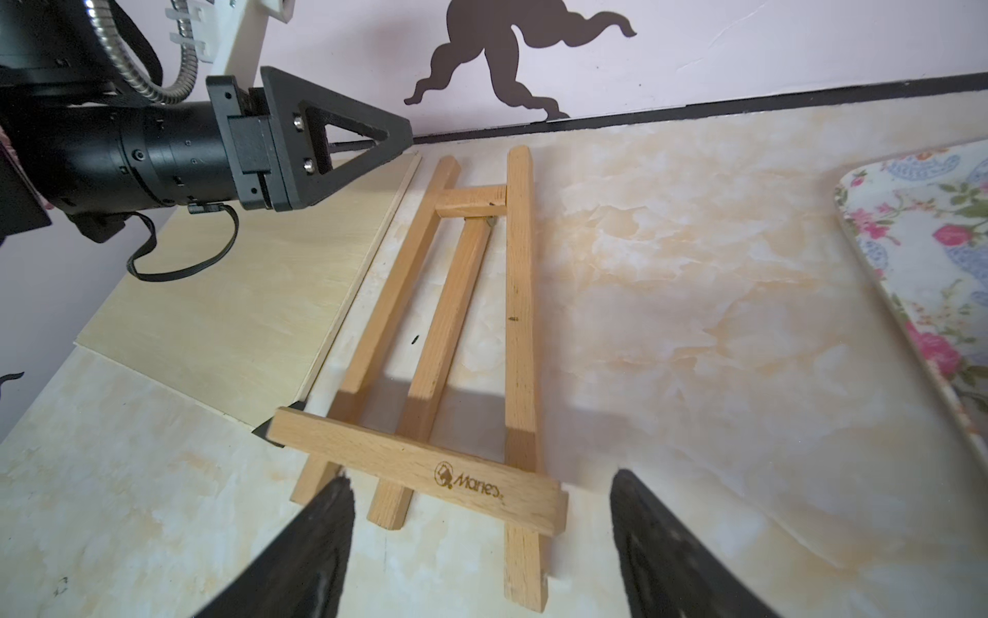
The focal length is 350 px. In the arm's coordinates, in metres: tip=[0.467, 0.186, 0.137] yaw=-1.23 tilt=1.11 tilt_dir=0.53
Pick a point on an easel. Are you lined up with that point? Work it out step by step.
Easel: at (509, 490)
Where the gripper would land if it went straight down: (541, 518)
Error right in the image: about -0.014 m
Error up in the image: about 0.011 m
Image right, in the arm's axes = (cos(yaw), sin(yaw)) = (cos(-1.23), sin(-1.23)) = (0.334, -0.942)
Image up, in the arm's axes = (-sin(yaw), cos(yaw)) = (0.942, 0.334)
Move = error right * image right + error up * image up = -0.014 * (0.334, -0.942) + 0.011 * (0.942, 0.334) = (0.006, 0.017) m
Target = tip + move = (0.467, 0.186) + (0.006, 0.017) = (0.473, 0.203) m
Distance to move = sqrt(0.006^2 + 0.017^2) = 0.018 m
Lined up (within 0.02 m)? 0.018 < 0.02, so yes
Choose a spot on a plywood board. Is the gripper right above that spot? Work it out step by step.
Plywood board: at (228, 333)
Where the gripper would land if it went straight down: (541, 518)
Error right in the image: about -0.332 m
Error up in the image: about 0.167 m
Image right, in the arm's axes = (cos(yaw), sin(yaw)) = (cos(-1.23), sin(-1.23)) = (0.334, -0.942)
Image up, in the arm's axes = (-sin(yaw), cos(yaw)) = (0.942, 0.334)
Move = error right * image right + error up * image up = -0.332 * (0.334, -0.942) + 0.167 * (0.942, 0.334) = (0.046, 0.369) m
Target = tip + move = (0.467, 0.186) + (0.046, 0.369) = (0.513, 0.555) m
Distance to move = sqrt(0.046^2 + 0.369^2) = 0.372 m
Lined up (within 0.02 m)? 0.372 >= 0.02, so no
